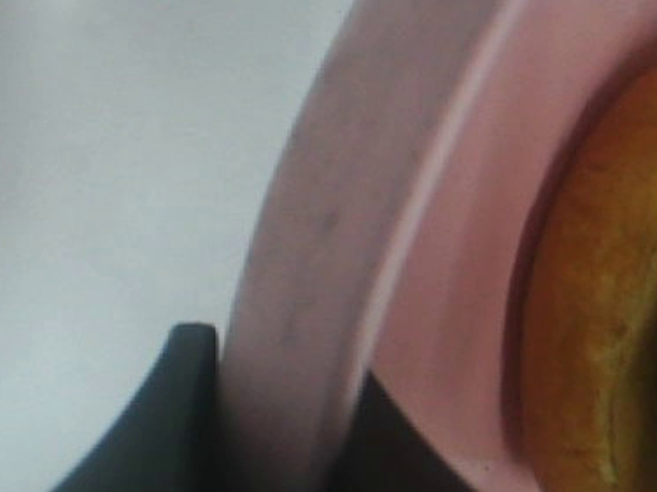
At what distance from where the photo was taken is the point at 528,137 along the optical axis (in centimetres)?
14.9

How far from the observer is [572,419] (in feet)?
0.53

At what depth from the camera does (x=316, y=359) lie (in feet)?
0.27

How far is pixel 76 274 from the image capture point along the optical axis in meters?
0.25

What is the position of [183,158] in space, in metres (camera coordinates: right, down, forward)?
(-0.044, -0.027, 0.263)

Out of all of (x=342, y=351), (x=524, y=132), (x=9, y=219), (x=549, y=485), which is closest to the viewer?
(x=342, y=351)

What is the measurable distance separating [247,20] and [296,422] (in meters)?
0.20

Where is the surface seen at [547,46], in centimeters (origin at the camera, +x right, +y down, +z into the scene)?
(3.5, -3.2, 14.2)

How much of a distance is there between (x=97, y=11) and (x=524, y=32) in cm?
13.5

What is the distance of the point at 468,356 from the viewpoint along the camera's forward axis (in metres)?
0.16

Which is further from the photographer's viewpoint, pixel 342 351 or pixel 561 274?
pixel 561 274

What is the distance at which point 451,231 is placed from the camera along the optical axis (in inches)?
5.63

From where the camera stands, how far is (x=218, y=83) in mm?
265

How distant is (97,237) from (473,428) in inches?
5.14

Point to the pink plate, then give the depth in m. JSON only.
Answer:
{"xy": [342, 177], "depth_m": 0.082}

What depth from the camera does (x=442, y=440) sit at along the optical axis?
15.4cm

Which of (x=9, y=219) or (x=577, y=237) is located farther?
(x=9, y=219)

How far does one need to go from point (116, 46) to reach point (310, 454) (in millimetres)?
179

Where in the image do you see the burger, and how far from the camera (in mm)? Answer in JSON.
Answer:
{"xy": [649, 296], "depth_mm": 150}
